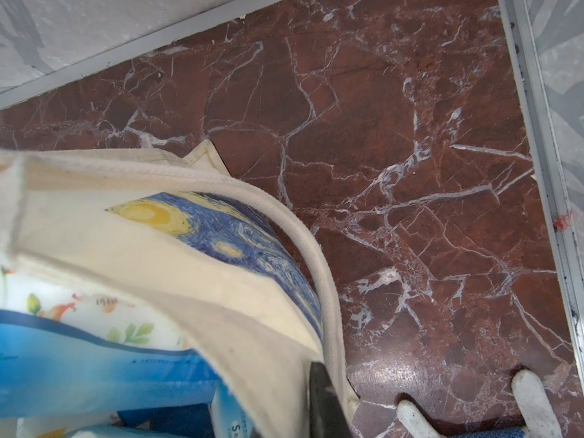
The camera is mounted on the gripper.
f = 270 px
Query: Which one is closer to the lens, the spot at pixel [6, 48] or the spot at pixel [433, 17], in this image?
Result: the spot at pixel [433, 17]
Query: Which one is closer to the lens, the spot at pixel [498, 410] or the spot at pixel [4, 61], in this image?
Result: the spot at pixel [498, 410]
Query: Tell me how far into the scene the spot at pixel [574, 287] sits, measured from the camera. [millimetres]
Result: around 336 millimeters
